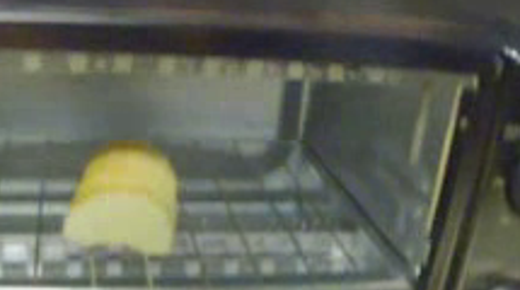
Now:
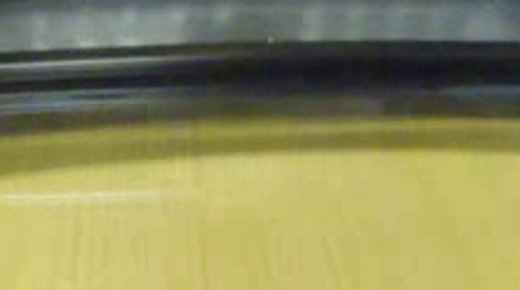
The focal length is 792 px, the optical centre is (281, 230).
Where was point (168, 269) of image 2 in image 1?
out of view
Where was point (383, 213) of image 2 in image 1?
out of view
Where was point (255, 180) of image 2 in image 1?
out of view
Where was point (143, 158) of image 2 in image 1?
out of view
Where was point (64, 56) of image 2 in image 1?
out of view
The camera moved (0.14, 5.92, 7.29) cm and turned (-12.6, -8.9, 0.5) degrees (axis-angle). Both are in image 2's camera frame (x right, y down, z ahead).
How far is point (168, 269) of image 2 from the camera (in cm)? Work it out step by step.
Match in image 1: out of view, so can't triangulate
Depth by eye ~ 22.1 cm
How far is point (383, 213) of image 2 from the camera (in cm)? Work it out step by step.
Match in image 1: out of view, so can't triangulate
Depth by eye ~ 24.6 cm
